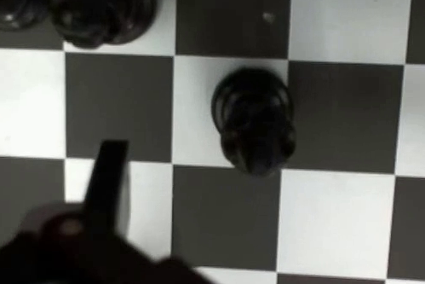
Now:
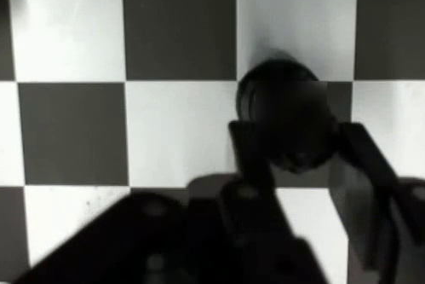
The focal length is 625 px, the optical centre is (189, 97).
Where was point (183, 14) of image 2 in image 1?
[122, 97]
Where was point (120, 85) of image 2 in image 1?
[60, 162]
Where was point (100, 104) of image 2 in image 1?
[40, 179]
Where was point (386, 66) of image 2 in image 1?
[313, 157]
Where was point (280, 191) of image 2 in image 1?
[211, 270]
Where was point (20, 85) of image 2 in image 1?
out of view
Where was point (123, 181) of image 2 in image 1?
hidden
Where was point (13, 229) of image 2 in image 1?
out of view
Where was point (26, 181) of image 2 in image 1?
out of view
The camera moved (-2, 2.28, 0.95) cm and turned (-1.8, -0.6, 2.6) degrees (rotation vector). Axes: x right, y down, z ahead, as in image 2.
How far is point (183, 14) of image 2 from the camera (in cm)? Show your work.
Same point in image 1: (122, 97)
Lens distortion: small
Without the rotation = (122, 97) rotated by (1.8, 0.6, -2.6) degrees = (128, 80)
Disparity in y = 80 − 14 = 66 px
Pixels from centre = 80 − 97 = -17 px
Depth = (focal length × move down − pixels from centre × move ahead) / disparity = (625 × 2.28 − (-17) × 0.95) / 66 = (1425 − (-16.15)) / 66 = 1441.15 / 66 = 21.8 cm
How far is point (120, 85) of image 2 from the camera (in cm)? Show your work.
Same point in image 1: (60, 162)
Lens distortion: small
Without the rotation = (60, 162) rotated by (1.8, 0.6, -2.6) degrees = (70, 148)
Disparity in y = 148 − 85 = 63 px
Pixels from centre = 148 − 97 = 51 px
Depth = (focal length × move down − pixels from centre × move ahead) / disparity = (625 × 2.28 − 51 × 0.95) / 63 = (1425 − 48.45) / 63 = 1376.55 / 63 = 21.8 cm
